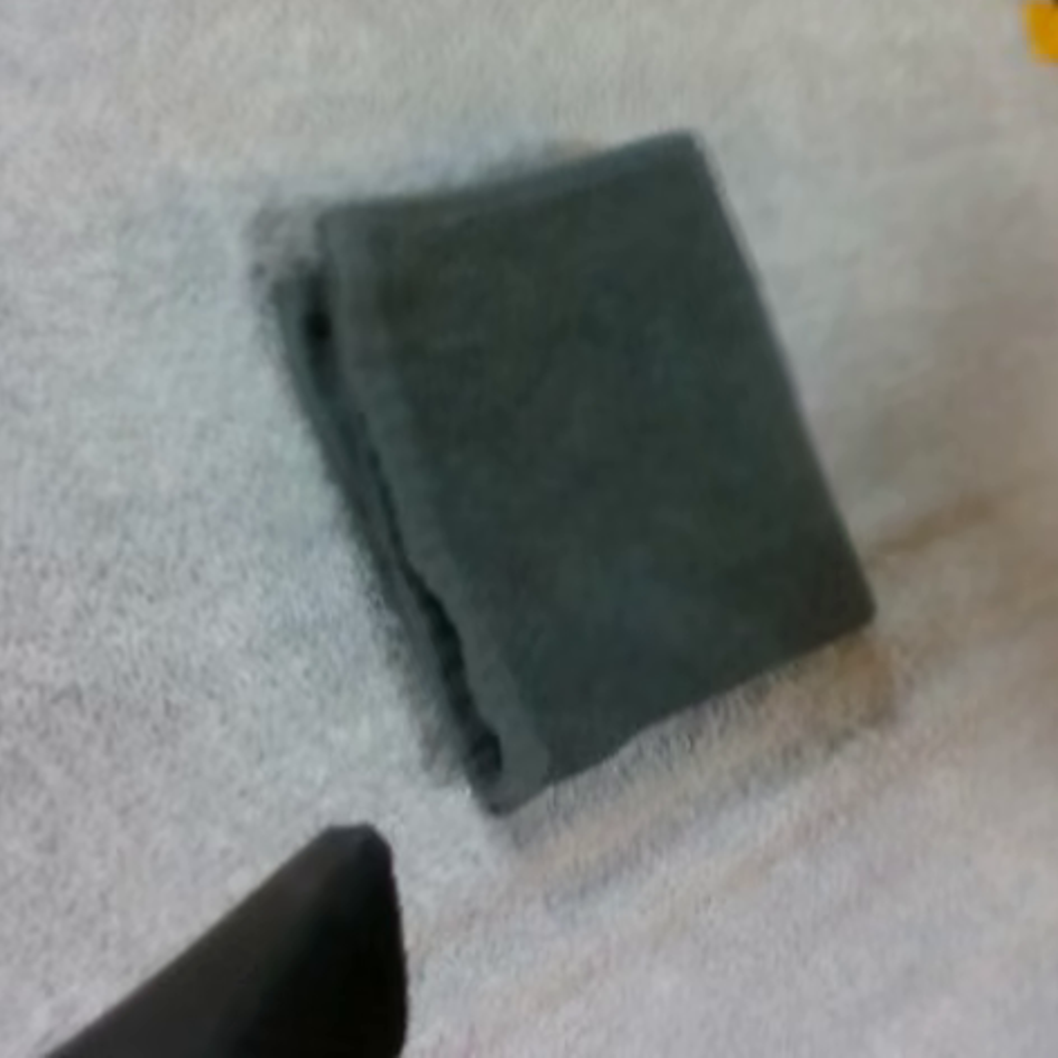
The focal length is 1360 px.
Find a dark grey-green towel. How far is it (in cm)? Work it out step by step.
Pixel: (543, 384)
Edge pixels: (465, 191), (690, 704)
Span in the image = √((690 − 465)² + (704 − 191)²) = 560 px
Actual span ≈ 14.5 cm
Distance = focal length × actual span / span in the image = 1360 × 14.5 / 560 = 35.2 cm
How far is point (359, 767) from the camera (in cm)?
31.4
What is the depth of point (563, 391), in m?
0.356
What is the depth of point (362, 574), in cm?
32.5
